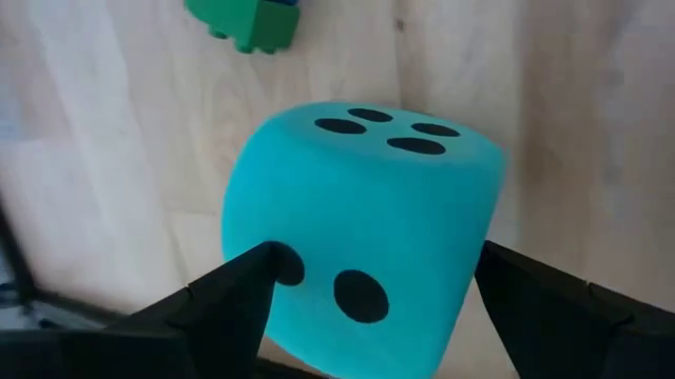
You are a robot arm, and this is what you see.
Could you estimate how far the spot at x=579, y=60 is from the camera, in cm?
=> Roughly 11 centimetres
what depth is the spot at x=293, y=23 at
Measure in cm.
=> Roughly 15 centimetres
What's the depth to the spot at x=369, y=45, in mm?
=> Roughly 144 millimetres
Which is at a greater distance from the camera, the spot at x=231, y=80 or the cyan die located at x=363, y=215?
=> The spot at x=231, y=80
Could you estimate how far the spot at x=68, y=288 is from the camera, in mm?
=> Roughly 373 millimetres
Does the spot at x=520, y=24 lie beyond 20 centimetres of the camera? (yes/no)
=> No
